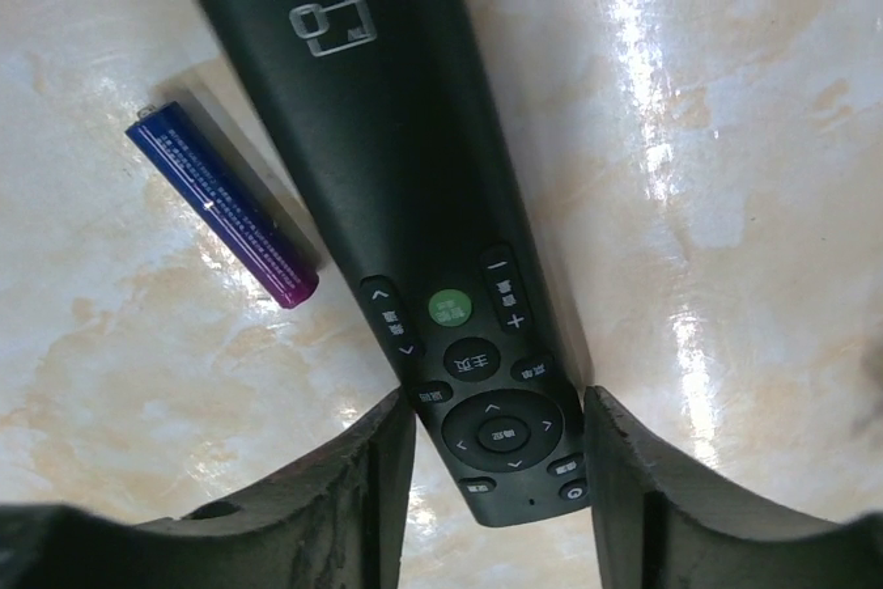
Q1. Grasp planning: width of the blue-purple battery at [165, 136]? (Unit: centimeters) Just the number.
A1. 1.0

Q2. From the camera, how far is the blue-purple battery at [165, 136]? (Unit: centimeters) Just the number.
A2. 10.1

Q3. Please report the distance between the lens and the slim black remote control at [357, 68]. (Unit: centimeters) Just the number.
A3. 9.0

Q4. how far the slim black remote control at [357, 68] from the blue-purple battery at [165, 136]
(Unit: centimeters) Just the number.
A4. 4.0

